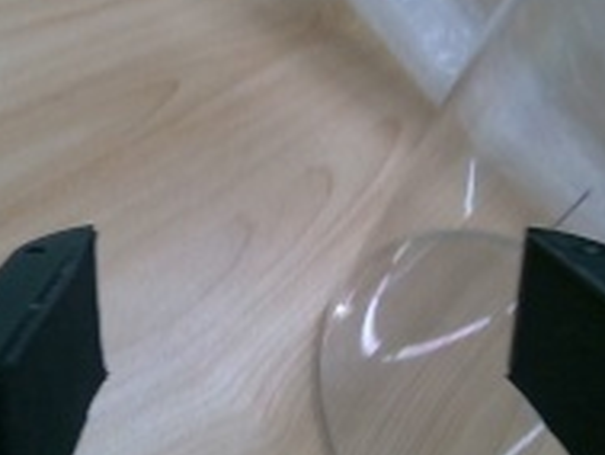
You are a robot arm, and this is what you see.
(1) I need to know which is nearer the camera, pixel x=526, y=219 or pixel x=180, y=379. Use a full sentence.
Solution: From the camera's viewpoint, the closer of pixel x=526, y=219 and pixel x=180, y=379 is pixel x=180, y=379.
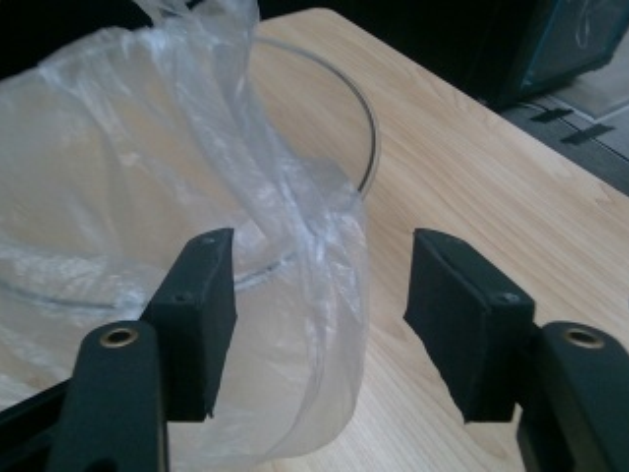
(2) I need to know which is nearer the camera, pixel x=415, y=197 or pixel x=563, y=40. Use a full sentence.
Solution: From the camera's viewpoint, the closer of pixel x=415, y=197 and pixel x=563, y=40 is pixel x=415, y=197.
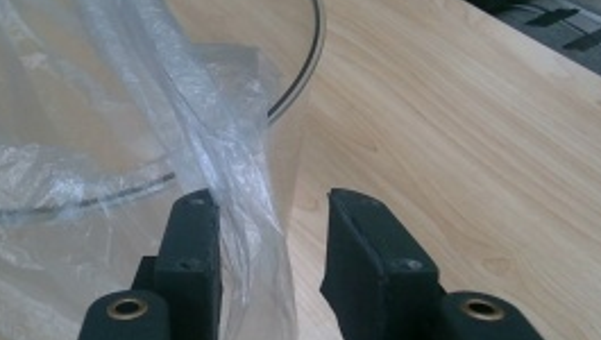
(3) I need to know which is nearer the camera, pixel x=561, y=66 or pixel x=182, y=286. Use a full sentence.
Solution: From the camera's viewpoint, the closer of pixel x=561, y=66 and pixel x=182, y=286 is pixel x=182, y=286.
